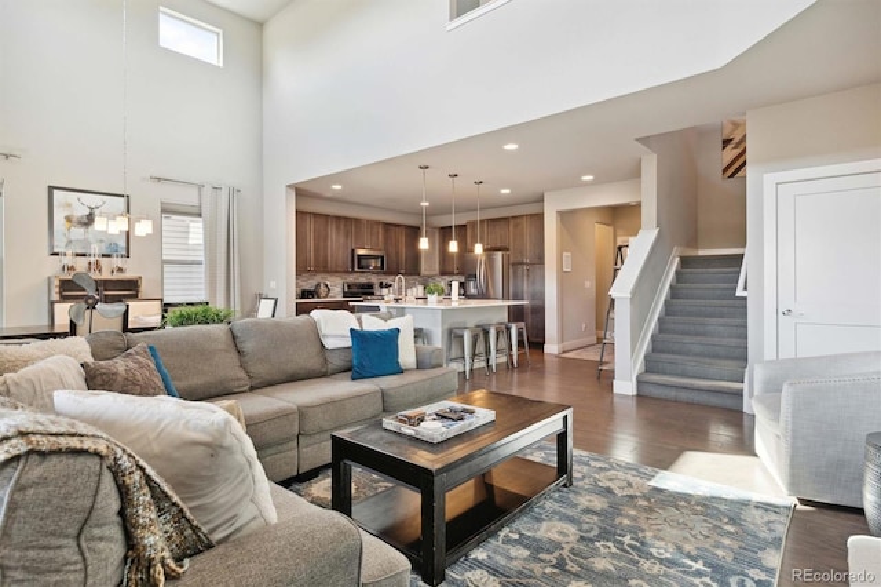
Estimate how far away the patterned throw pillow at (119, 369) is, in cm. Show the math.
Endpoints: (83, 370), (157, 370)
Actual size ≈ 33.6 cm
Apparent size = 157 − 83 = 74 px
Focal length ≈ 460 px
Depth = focal length × actual size ÷ apparent size = 460 × 33.6 ÷ 74 = 208.9 cm
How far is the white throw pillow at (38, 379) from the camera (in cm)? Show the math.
Endpoints: (1, 394), (80, 363)
Actual size ≈ 28.1 cm
Apparent size = √((80 − 1)² + (394 − 363)²) = 85 px
Depth = focal length × actual size ÷ apparent size = 460 × 28.1 ÷ 85 = 152.1 cm
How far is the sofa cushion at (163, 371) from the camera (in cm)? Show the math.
Endpoints: (149, 344), (174, 397)
Actual size ≈ 30.2 cm
Apparent size = √((174 − 149)² + (397 − 344)²) = 59 px
Depth = focal length × actual size ÷ apparent size = 460 × 30.2 ÷ 59 = 235.5 cm
